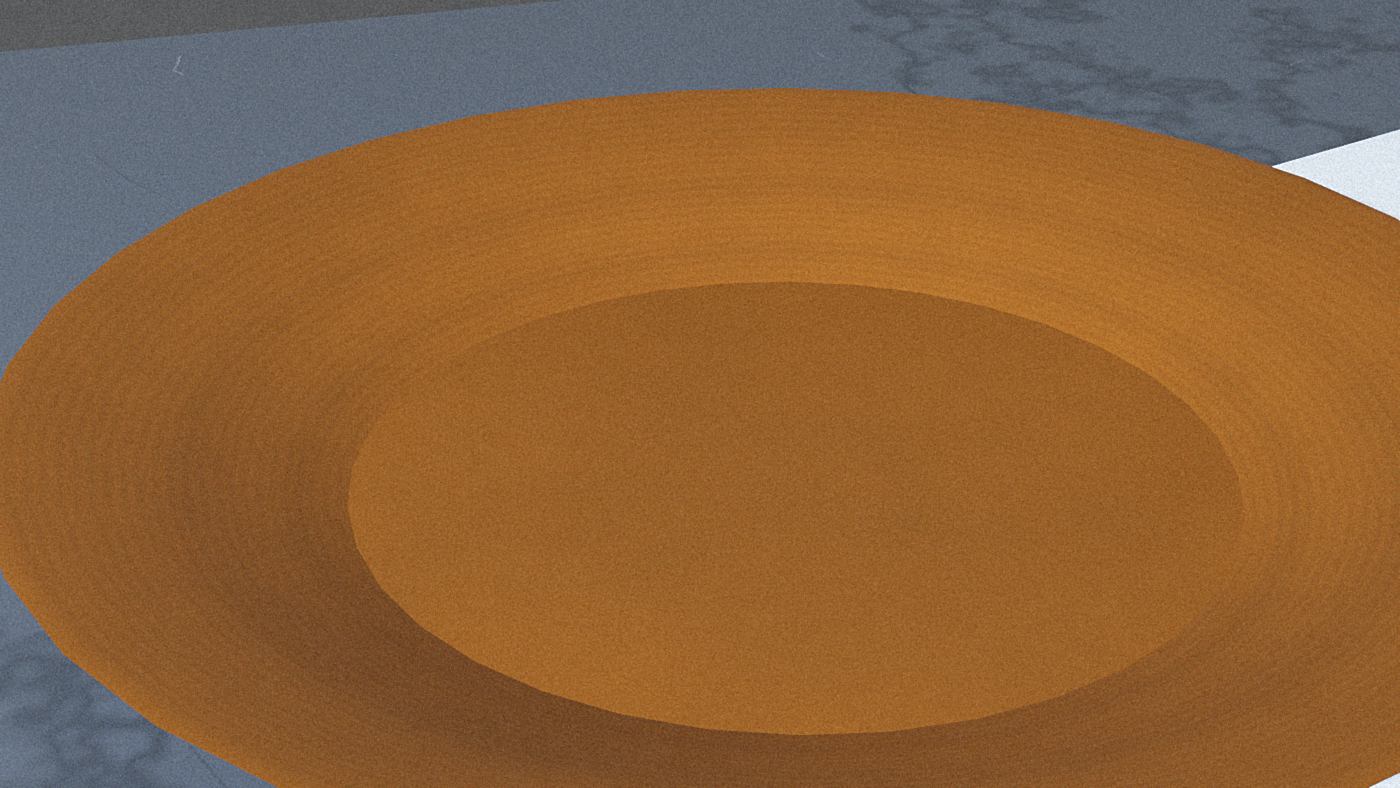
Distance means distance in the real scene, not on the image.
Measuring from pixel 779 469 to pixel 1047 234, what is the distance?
7.6 centimetres

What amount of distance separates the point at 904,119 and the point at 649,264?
5.3cm

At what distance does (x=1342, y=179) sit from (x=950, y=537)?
0.486 feet

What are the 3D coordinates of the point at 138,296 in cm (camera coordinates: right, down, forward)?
(-7.9, -1.4, 34.0)

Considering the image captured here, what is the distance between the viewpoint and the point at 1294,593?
0.951ft

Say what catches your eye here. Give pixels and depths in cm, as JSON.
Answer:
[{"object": "plate", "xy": [735, 457], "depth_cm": 32.6}]

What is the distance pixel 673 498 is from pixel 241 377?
6.3 cm

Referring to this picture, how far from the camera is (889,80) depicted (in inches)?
18.29

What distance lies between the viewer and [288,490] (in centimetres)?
31.3

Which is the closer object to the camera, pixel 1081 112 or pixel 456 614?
pixel 456 614

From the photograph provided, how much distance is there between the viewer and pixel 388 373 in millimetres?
345

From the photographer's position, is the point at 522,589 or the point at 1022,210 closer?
the point at 522,589

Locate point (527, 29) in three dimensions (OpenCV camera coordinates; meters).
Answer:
(-0.035, -0.073, 0.490)

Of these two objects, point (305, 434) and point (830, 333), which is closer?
point (305, 434)

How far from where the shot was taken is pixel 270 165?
0.428m

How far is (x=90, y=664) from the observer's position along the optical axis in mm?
257

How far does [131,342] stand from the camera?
331 mm

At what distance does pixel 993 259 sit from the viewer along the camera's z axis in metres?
0.374
